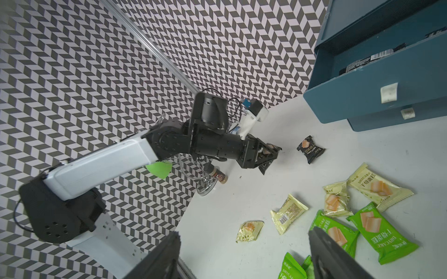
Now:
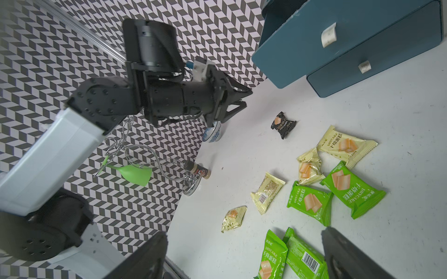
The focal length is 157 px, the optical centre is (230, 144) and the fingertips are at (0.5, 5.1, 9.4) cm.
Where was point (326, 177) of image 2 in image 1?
[354, 214]
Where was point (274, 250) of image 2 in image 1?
[292, 275]
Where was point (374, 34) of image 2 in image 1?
[433, 98]
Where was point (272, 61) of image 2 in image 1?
[322, 101]
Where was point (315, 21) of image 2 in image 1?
[377, 77]
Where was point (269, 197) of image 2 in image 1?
[290, 220]
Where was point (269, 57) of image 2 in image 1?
[320, 98]
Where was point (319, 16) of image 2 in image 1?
[382, 75]
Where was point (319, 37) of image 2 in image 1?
[378, 92]
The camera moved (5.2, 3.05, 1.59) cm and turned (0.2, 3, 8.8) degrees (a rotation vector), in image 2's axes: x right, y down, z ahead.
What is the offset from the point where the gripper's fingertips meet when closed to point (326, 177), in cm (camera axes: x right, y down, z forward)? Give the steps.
Same point in image 1: (354, 214)
Lens distortion: small
Corrected for the turn = (354, 214) rotated by (-0.2, -3, -8.8) degrees = (350, 193)
Disparity in x = 350 - 326 = 24 px
Pixels from centre = 350 - 230 = 120 px
Depth = (focal length * move right - pixels from centre * move ahead) / disparity = (157 * 5.2 - 120 * 1.59) / 24 = (816.4 - 190.8) / 24 = 625.6 / 24 = 26.1 cm
Right of the camera ≈ 15.9 cm
Down from the camera ≈ 5.1 cm
From the fingertips = (right, down, depth) - fingertips = (15.9, 5.1, 26.1) - (0.5, 5.1, 9.4) = (15.4, 0.0, 16.7) cm
Would closing now pinch that exact spot? no
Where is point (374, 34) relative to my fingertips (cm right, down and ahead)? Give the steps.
Same point in image 1: (433, 98)
Lens distortion: small, but non-square pixels can throw off triangulation
Depth ≈ 16.8 cm
Right of the camera ≈ 15.4 cm
Down from the camera ≈ -11.1 cm
From the fingertips = (right, down, depth) - fingertips = (15.4, -11.1, 16.8) - (0.5, 5.1, 9.4) = (14.9, -16.2, 7.4) cm
Would closing now pinch that exact spot? no
